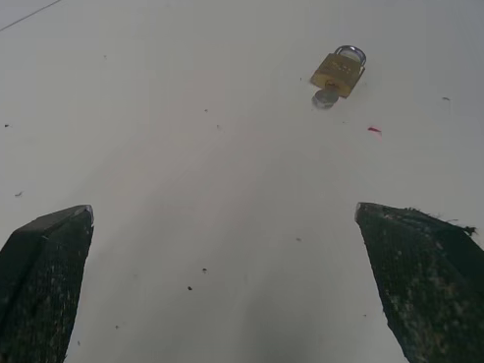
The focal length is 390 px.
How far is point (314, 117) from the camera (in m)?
0.212
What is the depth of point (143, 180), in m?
0.182
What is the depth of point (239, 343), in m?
0.143
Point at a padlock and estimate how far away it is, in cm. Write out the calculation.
Pixel: (338, 74)
Opposite edges: (325, 58), (357, 80)
Apparent size = sqrt((357 - 325)**2 + (80 - 58)**2) = 39 px
Real size ~ 2.3 cm
Distance from the camera = focal length * real size / apparent size = 390 * 2.3 / 39 = 23.0 cm
